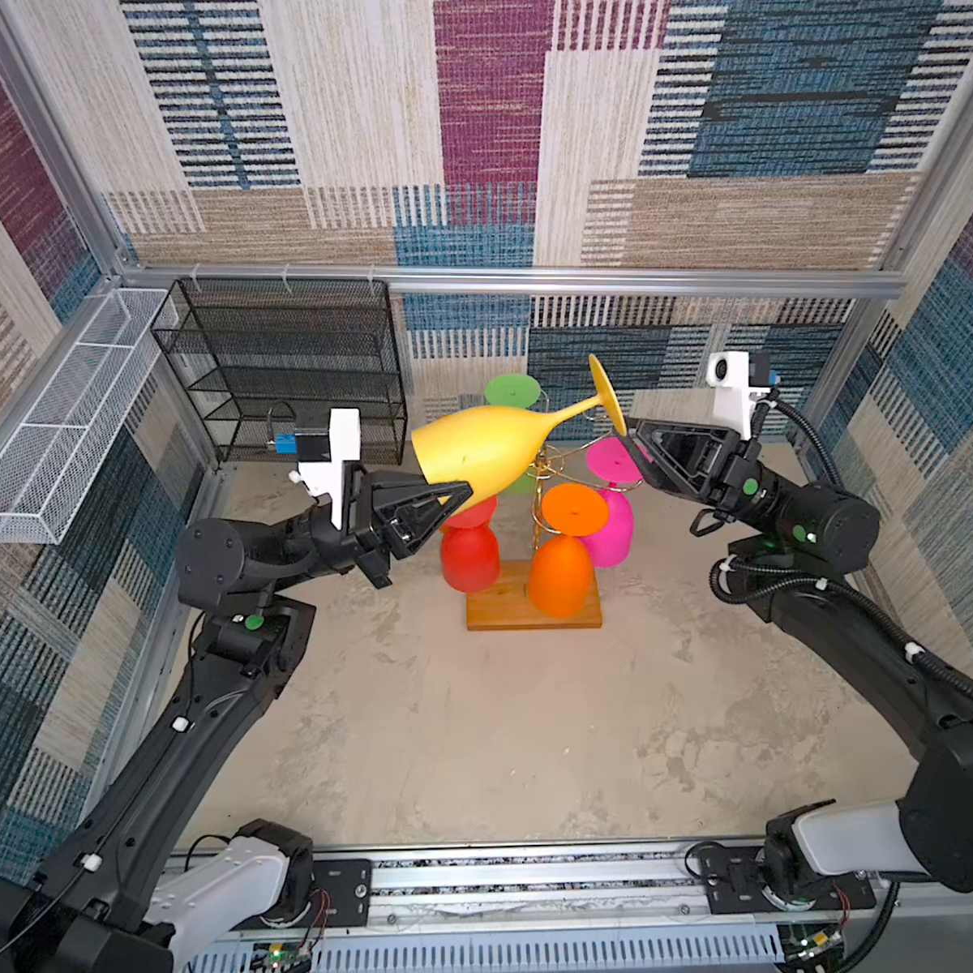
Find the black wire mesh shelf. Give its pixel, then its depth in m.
(239, 354), 1.099 m
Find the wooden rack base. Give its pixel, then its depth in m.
(507, 604), 0.993 m
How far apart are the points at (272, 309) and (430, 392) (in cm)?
30.9
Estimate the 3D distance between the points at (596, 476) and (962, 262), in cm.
62.0
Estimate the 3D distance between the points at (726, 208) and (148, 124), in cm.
80.8
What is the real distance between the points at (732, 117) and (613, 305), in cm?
31.1
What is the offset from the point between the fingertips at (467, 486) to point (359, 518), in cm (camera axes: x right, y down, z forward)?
-8.4, 2.6, -3.2
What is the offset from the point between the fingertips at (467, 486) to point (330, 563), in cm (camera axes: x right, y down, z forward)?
-11.5, 6.5, 0.2
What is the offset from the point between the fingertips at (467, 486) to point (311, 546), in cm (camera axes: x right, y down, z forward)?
-12.8, 5.0, -0.6
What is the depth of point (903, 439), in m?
0.980
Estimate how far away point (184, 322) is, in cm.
95.3
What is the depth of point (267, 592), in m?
0.491
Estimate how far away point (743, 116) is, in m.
0.811
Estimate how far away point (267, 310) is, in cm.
103.3
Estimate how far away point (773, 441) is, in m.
1.265
